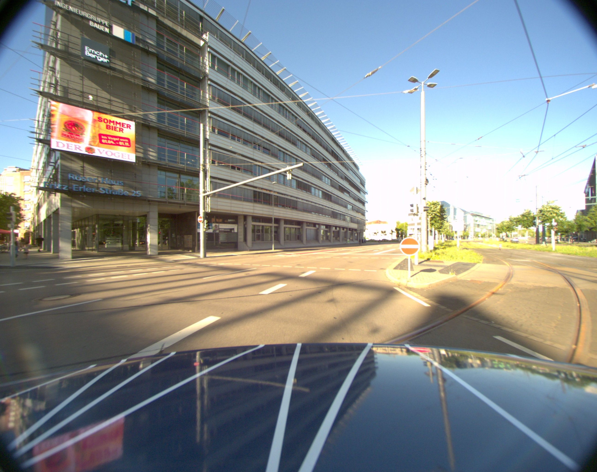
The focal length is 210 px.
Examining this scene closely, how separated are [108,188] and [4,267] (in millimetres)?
7554

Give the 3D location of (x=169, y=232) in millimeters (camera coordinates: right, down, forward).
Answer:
(-15084, -681, 24335)

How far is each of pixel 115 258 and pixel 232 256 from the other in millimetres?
9261

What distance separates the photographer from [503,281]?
735 centimetres

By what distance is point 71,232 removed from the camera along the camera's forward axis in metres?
15.6

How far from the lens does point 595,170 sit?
192 feet

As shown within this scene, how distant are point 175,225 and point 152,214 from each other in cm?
651

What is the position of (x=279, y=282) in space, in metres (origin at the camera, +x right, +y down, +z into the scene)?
(-0.72, 1.59, 7.61)

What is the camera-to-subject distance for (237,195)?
2319 cm

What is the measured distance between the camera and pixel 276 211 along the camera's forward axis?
91.8 ft

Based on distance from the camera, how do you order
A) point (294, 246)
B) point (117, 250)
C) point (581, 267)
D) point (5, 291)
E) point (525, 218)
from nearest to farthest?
point (5, 291)
point (581, 267)
point (117, 250)
point (294, 246)
point (525, 218)

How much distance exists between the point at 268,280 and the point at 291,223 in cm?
2543

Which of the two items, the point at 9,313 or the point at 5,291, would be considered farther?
the point at 5,291

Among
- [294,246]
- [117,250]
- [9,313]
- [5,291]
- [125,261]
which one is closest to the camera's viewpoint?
[9,313]

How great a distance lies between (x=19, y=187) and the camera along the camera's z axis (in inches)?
2394

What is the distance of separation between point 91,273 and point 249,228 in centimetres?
1532

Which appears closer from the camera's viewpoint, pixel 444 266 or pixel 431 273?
pixel 431 273

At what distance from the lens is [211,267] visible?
12304 mm

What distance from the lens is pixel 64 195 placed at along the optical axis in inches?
603

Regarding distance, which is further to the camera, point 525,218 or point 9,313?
point 525,218

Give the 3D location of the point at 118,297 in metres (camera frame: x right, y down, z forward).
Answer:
(-5.14, 1.67, 5.96)

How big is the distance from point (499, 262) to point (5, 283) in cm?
2377

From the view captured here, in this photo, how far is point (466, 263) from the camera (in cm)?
1160
